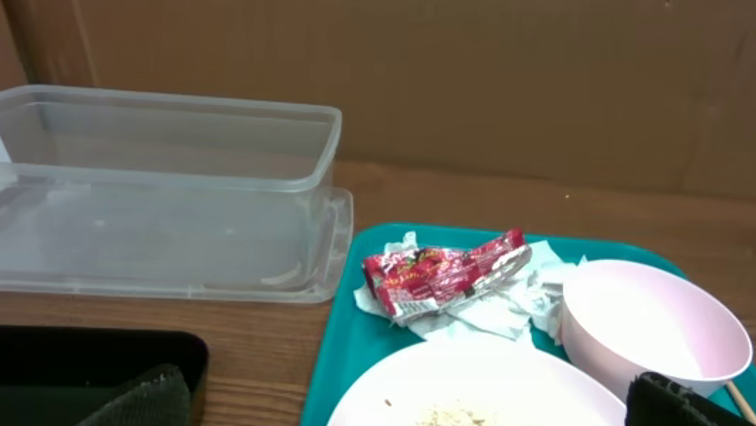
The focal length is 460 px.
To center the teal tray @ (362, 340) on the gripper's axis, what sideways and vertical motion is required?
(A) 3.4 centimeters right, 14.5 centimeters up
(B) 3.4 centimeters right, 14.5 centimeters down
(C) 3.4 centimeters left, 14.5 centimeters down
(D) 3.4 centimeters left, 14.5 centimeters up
C

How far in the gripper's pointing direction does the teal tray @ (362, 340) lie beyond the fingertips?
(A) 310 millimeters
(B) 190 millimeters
B

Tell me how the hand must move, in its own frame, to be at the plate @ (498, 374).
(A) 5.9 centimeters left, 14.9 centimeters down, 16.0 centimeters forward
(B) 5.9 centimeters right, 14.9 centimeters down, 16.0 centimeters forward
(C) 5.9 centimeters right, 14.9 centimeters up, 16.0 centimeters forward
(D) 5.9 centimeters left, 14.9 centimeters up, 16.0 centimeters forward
B

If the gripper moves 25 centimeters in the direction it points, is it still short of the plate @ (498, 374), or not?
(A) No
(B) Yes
A

